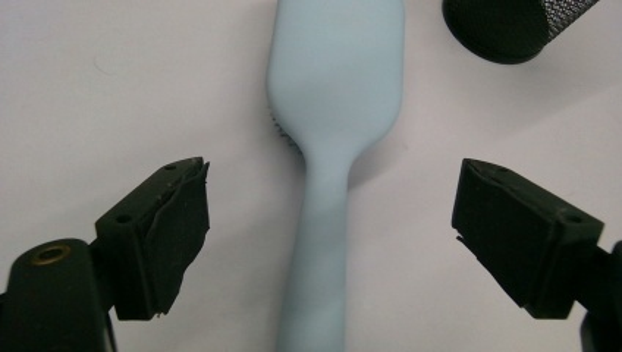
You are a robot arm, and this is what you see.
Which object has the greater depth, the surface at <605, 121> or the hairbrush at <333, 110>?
surface at <605, 121>
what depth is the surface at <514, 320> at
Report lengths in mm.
172
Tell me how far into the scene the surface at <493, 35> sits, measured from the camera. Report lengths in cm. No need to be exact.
21
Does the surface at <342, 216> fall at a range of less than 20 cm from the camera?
yes
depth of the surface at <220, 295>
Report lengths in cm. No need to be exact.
15
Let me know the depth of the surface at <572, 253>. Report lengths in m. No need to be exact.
0.07
